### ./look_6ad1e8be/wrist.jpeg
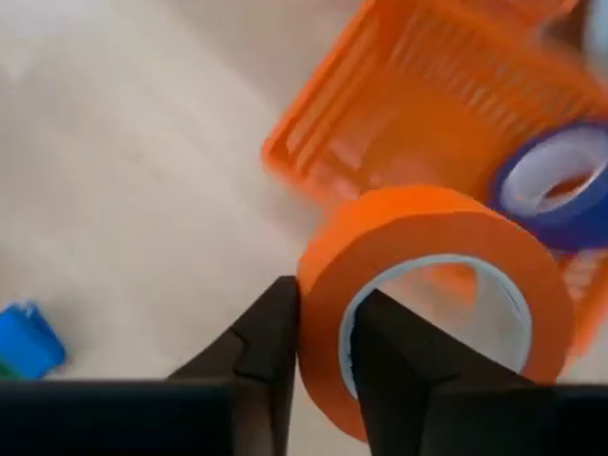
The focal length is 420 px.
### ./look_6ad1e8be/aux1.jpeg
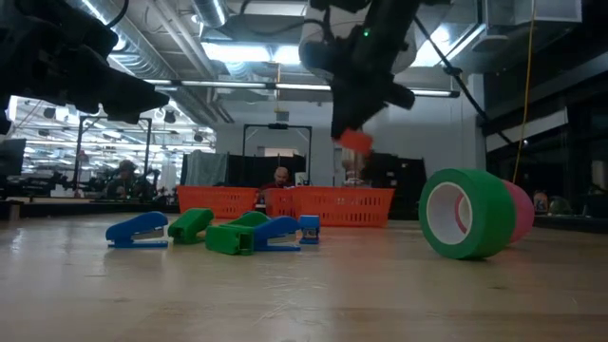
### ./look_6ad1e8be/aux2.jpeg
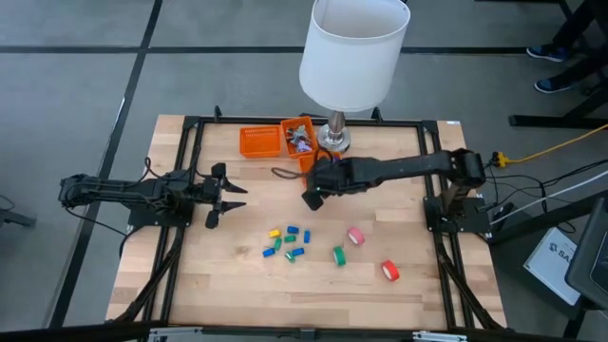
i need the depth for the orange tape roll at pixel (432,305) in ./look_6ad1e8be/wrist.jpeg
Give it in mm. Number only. 228
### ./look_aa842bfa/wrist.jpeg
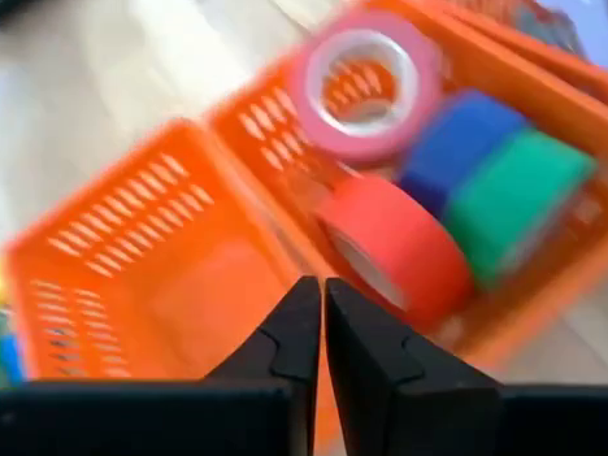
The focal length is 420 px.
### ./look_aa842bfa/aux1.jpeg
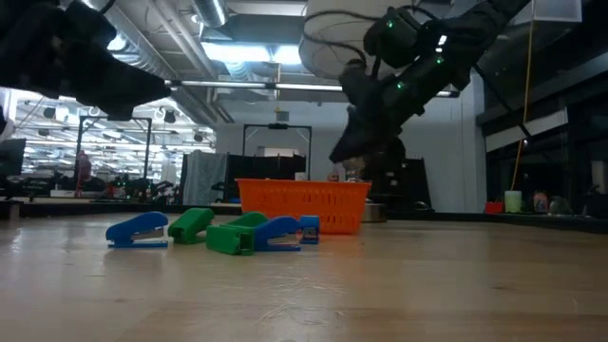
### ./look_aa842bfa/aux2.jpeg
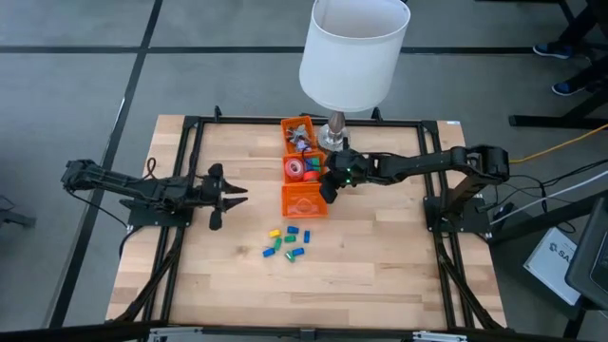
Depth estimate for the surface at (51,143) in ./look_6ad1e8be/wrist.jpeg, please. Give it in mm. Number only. 231
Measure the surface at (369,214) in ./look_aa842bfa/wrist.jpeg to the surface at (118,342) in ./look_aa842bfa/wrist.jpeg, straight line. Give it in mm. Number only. 138
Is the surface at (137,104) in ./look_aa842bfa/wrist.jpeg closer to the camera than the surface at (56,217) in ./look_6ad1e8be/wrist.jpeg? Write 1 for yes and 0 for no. 0
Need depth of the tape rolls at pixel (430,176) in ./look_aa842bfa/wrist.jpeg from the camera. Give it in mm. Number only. 153
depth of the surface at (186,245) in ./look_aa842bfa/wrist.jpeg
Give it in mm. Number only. 233
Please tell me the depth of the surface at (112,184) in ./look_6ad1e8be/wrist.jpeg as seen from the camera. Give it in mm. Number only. 230
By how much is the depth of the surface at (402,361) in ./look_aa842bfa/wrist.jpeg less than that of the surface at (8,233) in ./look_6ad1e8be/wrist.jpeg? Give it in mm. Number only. 160
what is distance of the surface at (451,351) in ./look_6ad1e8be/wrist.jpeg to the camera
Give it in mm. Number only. 68
